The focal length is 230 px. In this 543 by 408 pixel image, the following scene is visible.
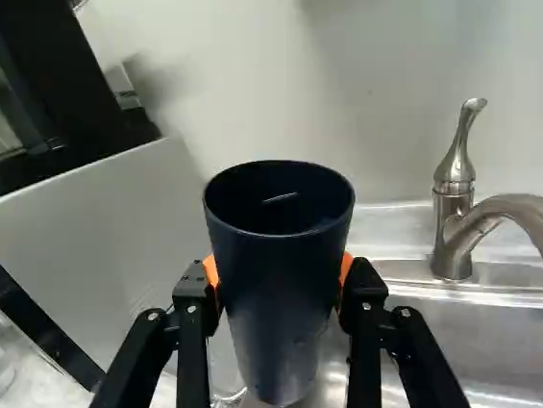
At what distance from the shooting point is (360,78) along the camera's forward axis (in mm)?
383

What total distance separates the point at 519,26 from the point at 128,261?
0.665m

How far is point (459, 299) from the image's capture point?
13.15 inches

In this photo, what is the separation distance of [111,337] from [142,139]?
35.2 centimetres

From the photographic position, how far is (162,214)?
45.4 cm

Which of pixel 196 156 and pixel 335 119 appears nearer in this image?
pixel 335 119

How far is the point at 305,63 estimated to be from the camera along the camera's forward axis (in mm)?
406

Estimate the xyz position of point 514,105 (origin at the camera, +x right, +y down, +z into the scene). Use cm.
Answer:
(35.6, -14.5, 32.1)

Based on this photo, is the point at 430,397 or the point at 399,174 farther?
the point at 399,174

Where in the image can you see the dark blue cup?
(278, 295)

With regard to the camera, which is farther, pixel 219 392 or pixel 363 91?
pixel 363 91

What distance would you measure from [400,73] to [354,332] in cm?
40.1

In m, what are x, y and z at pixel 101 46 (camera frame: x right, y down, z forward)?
(-0.407, -0.376, 0.555)

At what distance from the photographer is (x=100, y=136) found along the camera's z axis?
0.393 m

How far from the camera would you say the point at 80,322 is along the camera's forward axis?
326mm

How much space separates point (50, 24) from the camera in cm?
34.0

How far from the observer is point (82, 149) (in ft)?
1.208

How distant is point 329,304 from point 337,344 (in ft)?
1.437
